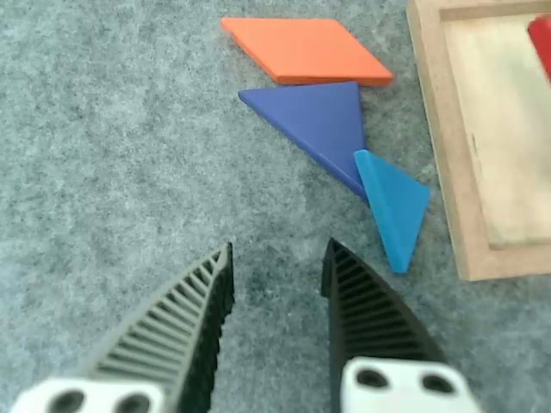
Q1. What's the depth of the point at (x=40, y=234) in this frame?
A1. 149 mm from the camera.

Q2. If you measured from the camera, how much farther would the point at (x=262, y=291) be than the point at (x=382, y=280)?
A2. Depth difference is 35 mm.

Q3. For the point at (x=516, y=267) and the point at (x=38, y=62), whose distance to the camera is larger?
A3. My answer is the point at (x=38, y=62).

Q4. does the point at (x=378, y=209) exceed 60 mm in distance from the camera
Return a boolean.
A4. true

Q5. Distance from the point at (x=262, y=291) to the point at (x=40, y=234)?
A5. I'd say 87 mm.

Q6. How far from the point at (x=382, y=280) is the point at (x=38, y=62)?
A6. Straight line: 162 mm.

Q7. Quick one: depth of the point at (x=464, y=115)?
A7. Somewhere near 157 mm.

